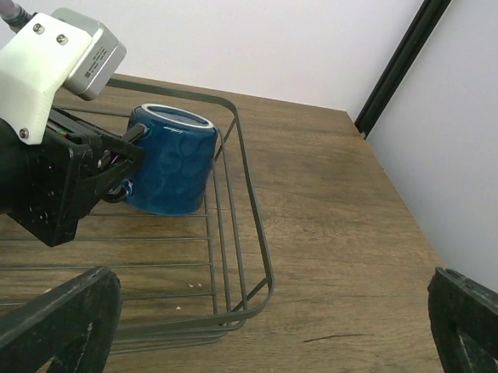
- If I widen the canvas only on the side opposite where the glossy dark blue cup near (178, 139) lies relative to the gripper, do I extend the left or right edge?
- right
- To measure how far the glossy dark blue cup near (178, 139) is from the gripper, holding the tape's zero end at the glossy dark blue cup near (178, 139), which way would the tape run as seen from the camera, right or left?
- right
